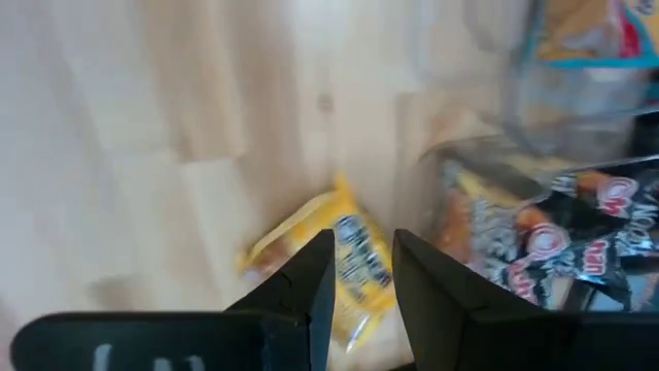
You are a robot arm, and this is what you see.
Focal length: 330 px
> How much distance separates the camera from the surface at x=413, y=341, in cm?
8.4
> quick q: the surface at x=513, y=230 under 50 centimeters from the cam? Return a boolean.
true
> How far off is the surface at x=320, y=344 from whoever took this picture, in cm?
7.3
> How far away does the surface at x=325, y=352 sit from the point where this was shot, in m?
0.082
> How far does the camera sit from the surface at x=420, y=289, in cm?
7.7
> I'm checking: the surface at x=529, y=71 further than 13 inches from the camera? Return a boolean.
false
